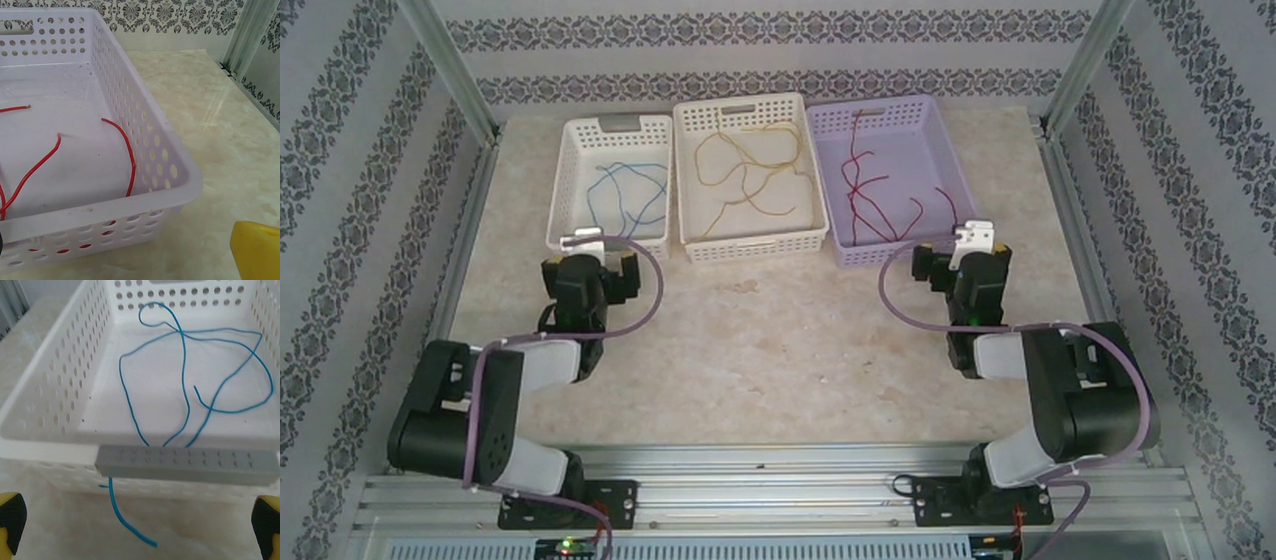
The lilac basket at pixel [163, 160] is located 8.0cm from the end effector's fingertips.
